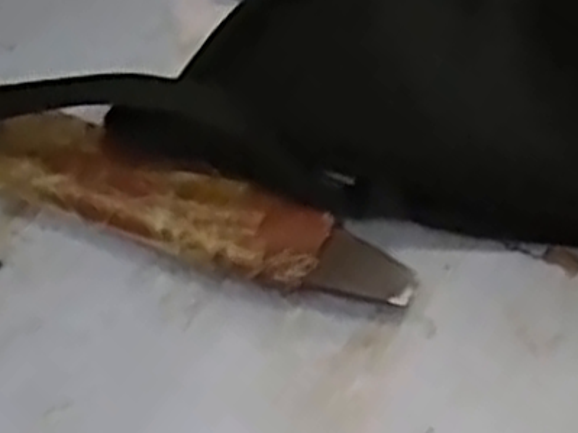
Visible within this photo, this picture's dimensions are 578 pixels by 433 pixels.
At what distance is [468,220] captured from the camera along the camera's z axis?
1.193 ft

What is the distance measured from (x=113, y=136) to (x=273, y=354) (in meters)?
0.094

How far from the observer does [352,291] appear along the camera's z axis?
0.344m

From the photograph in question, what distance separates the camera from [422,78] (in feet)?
1.216

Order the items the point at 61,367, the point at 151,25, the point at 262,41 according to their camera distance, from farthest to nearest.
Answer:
the point at 151,25
the point at 262,41
the point at 61,367

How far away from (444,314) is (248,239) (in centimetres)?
6.8

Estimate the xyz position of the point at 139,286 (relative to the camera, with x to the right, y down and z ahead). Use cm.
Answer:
(-4.9, 2.3, 35.6)

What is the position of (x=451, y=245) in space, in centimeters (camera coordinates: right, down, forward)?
(5.5, 1.0, 36.4)

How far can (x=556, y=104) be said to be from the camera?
0.355 metres

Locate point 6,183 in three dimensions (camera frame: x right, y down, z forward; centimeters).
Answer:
(-9.8, -1.2, 37.0)

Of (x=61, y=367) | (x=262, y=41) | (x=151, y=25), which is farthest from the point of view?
(x=151, y=25)

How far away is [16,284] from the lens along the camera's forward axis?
356 millimetres

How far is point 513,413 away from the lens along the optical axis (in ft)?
1.072

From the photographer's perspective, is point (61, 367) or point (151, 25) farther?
point (151, 25)

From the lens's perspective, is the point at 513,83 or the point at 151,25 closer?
the point at 513,83

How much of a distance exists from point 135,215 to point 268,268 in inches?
1.90

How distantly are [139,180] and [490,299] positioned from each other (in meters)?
0.123

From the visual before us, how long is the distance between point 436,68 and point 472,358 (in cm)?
10.0

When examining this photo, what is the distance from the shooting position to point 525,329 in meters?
0.347

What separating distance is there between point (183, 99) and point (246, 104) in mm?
27

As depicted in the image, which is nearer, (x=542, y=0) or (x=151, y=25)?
(x=542, y=0)

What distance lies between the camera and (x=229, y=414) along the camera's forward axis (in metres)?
0.324

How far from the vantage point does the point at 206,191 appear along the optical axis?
35.9 cm
